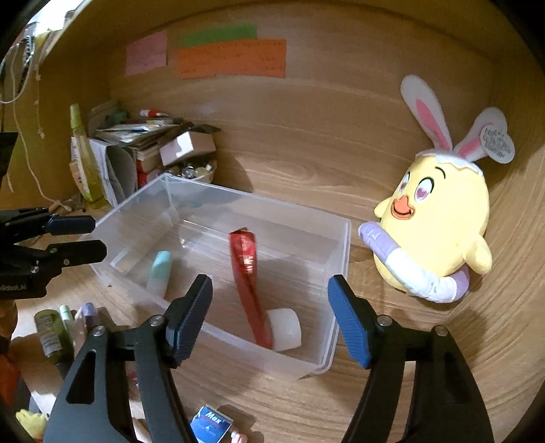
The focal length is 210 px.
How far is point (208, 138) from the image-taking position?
0.340 meters

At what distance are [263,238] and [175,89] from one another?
0.331m

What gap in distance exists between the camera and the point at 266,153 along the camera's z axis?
0.339 m

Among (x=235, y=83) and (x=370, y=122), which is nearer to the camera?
(x=370, y=122)

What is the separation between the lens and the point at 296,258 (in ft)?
0.893

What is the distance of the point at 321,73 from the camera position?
23.2 centimetres

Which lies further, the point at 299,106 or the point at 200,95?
the point at 200,95

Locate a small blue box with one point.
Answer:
(211, 424)

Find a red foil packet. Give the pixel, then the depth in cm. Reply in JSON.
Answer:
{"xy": [247, 283], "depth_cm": 17.5}

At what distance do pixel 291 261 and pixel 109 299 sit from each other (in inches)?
9.50

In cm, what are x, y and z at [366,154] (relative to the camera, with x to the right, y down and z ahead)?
(14.6, -10.8, 27.9)

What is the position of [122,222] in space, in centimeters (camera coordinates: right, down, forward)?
(-17.9, -0.5, 21.4)

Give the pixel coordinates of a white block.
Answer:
[286, 329]

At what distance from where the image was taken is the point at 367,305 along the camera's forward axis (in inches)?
3.24

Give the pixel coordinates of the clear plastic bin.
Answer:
[341,259]

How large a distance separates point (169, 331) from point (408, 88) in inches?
13.12

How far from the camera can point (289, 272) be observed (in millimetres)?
255

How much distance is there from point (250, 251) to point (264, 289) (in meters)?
0.061

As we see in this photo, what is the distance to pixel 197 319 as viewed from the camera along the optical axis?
8.2cm

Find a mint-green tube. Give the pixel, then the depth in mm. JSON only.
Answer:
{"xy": [160, 269], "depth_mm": 217}

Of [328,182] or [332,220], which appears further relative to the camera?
[328,182]

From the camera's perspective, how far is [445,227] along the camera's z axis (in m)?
0.150
